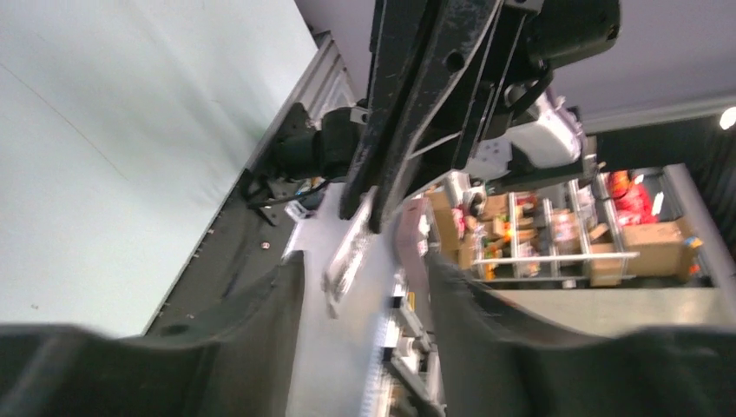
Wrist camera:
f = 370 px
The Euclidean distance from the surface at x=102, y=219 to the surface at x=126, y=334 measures 10.0 cm.
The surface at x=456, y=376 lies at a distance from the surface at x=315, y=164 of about 42.7 cm.
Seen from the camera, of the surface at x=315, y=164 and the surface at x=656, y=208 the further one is the surface at x=656, y=208.
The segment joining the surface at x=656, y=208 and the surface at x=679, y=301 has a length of 92.2 cm.
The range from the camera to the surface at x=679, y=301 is 339.0 cm.
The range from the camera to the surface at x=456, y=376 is 8.9 cm.
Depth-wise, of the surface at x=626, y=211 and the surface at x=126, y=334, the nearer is the surface at x=126, y=334.
